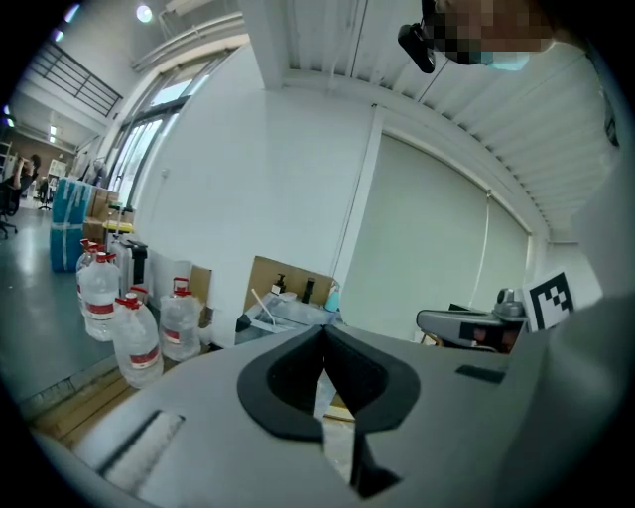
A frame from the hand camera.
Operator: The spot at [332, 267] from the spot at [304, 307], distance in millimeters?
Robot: 355 mm
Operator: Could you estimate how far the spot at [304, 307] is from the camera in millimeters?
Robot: 930 mm
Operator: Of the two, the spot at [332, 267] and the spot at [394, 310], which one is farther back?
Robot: the spot at [394, 310]
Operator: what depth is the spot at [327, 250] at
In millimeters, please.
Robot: 1095 mm
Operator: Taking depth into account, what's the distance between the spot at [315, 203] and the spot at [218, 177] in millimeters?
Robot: 866 mm
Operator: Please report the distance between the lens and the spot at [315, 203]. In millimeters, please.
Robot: 1088 mm
